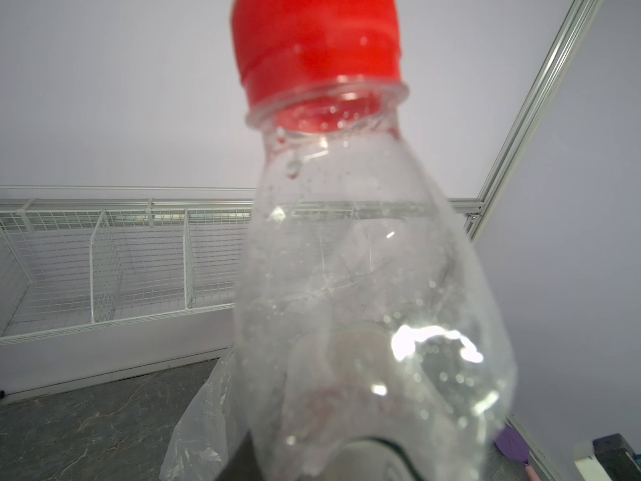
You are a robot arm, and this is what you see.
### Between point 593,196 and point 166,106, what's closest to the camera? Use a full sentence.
From the camera's viewpoint, the closer of point 593,196 and point 166,106 is point 166,106.

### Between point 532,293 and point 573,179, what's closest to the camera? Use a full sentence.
From the camera's viewpoint, the closer of point 532,293 and point 573,179 is point 573,179.

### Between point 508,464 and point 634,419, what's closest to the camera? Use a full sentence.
From the camera's viewpoint, the closer of point 508,464 and point 634,419 is point 634,419.

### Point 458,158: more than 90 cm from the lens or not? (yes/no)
no

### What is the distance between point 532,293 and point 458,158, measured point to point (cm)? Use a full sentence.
The distance from point 532,293 to point 458,158 is 37.8 cm.

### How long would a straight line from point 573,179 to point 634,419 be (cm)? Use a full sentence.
Point 634,419 lies at a distance from point 573,179 of about 47.3 cm.

